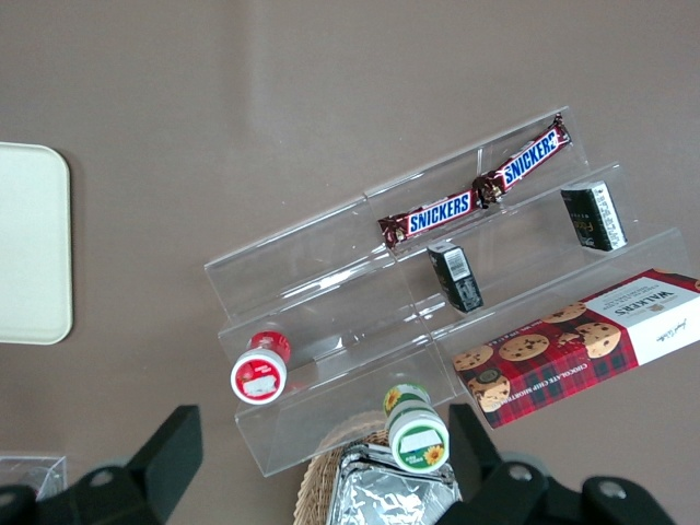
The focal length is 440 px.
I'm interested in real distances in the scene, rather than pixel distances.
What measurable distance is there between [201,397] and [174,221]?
0.245 meters

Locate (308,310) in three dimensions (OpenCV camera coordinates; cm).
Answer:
(-6.4, 6.8, 58.5)

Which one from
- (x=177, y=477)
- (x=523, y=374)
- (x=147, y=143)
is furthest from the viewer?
(x=147, y=143)

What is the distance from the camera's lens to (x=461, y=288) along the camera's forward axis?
0.447 metres

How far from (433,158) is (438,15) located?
17.4 centimetres

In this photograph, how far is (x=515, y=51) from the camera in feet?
1.833

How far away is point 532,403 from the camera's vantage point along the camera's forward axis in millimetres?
366

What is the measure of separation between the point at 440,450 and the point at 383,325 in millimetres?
258

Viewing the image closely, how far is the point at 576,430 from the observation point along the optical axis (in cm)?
62.5

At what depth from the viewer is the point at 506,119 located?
1.868 ft

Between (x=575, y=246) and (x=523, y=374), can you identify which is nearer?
(x=523, y=374)

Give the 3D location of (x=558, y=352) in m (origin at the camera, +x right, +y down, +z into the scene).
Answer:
(0.171, 0.079, 0.370)

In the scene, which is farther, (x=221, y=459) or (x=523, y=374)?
(x=221, y=459)

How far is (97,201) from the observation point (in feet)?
1.820

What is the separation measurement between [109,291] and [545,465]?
0.665m

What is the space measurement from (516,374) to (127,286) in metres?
0.483

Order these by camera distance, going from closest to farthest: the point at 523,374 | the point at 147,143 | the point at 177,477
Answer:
the point at 177,477, the point at 523,374, the point at 147,143

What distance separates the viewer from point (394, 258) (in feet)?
1.764

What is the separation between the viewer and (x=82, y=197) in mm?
553

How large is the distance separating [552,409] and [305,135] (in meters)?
0.510

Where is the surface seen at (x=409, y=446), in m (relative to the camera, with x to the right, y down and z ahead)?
(0.041, 0.147, 0.342)

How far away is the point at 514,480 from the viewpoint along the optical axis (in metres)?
0.097

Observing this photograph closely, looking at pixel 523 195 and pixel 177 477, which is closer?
pixel 177 477
